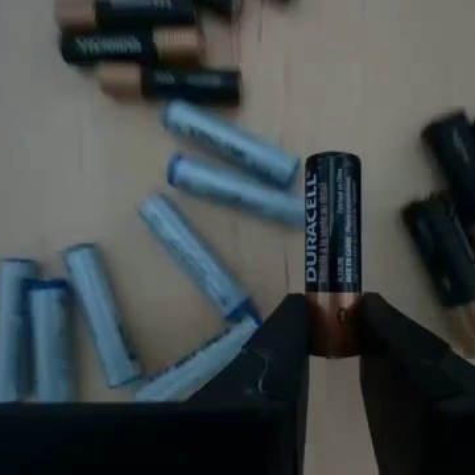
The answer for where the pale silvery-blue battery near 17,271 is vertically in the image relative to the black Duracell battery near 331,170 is down.
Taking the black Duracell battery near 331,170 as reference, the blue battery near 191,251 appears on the left side in the photo.
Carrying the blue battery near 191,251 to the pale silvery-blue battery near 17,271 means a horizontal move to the left in the frame.
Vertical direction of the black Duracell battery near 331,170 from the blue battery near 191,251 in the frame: up
